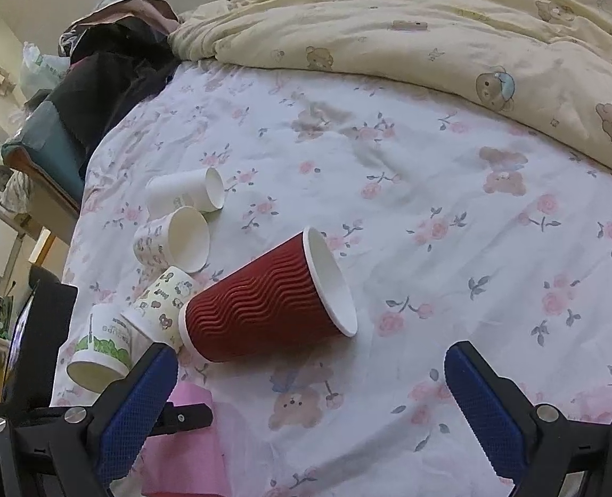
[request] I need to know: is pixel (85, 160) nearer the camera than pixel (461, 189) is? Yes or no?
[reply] no
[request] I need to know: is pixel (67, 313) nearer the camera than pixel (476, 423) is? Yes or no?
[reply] no
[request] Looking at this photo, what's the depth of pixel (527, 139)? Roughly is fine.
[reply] 28 centimeters
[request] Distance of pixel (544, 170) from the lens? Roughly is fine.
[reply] 25 centimeters
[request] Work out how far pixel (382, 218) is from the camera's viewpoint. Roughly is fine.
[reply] 31 centimeters
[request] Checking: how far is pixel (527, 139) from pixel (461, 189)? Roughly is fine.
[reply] 11 centimeters
